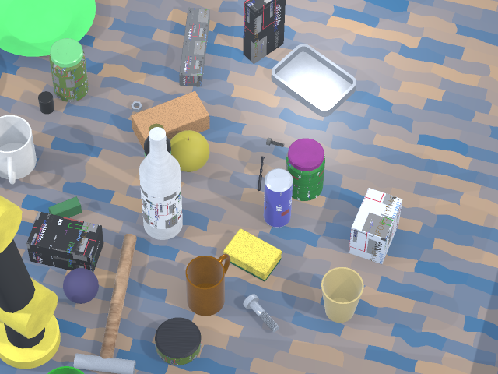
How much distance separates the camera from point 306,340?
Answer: about 10.0ft
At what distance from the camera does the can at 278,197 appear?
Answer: about 10.1ft
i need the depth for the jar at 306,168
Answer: about 10.2ft
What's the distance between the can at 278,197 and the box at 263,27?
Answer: about 1.4ft
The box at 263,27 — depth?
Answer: about 10.9ft
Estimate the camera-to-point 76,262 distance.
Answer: about 10.1ft
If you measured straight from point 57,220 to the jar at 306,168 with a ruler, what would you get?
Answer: about 1.6ft
